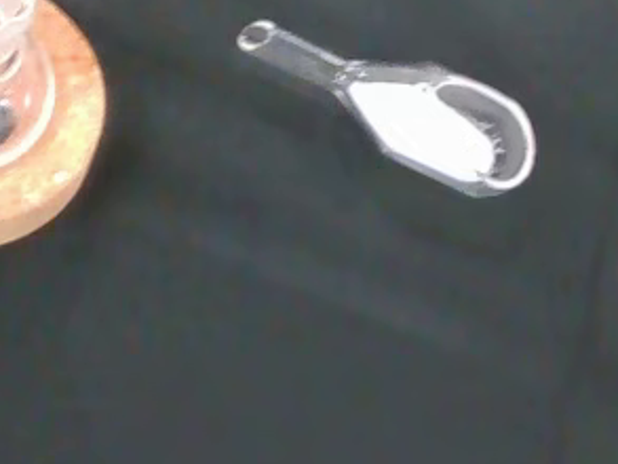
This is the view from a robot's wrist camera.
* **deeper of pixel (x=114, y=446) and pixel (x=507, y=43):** pixel (x=507, y=43)
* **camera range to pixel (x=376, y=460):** 0.41 m
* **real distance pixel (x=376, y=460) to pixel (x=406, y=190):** 0.09 m
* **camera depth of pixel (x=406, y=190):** 0.44 m
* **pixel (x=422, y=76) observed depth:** 0.43 m
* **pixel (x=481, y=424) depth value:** 0.42 m
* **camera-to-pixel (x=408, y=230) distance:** 0.44 m
